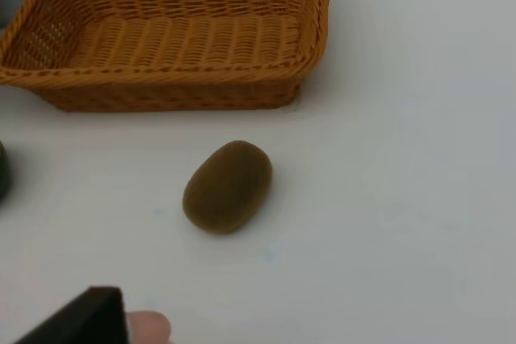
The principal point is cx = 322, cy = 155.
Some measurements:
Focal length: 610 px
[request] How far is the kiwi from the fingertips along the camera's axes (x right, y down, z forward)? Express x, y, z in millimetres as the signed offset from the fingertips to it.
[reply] (-73, -6, 335)
